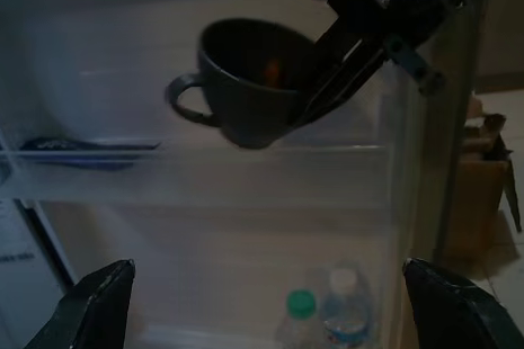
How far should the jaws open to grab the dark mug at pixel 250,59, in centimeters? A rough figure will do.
7 centimeters.

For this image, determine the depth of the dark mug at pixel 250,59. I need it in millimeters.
305 millimeters.

